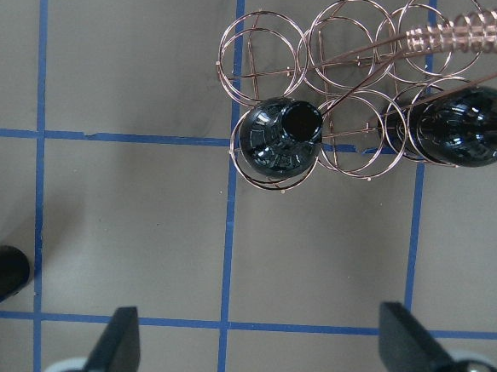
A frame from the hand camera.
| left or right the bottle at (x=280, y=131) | right |
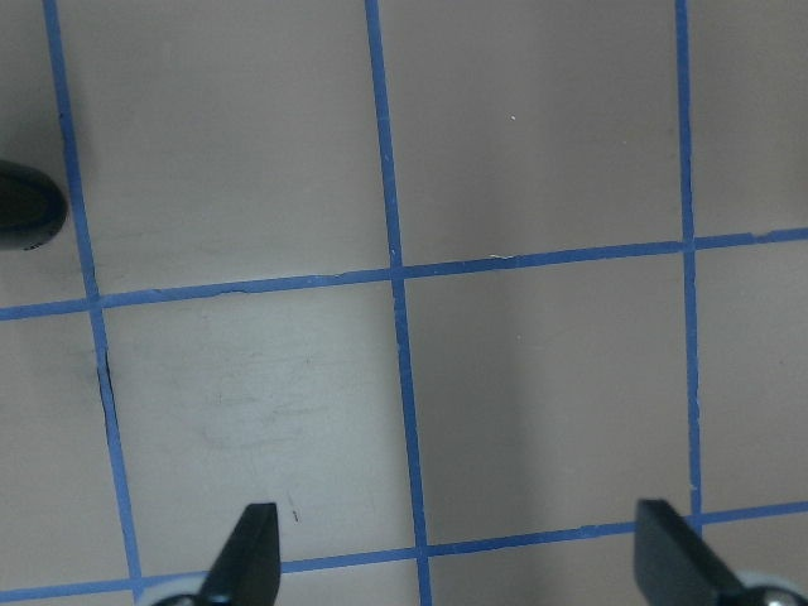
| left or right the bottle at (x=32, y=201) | left |
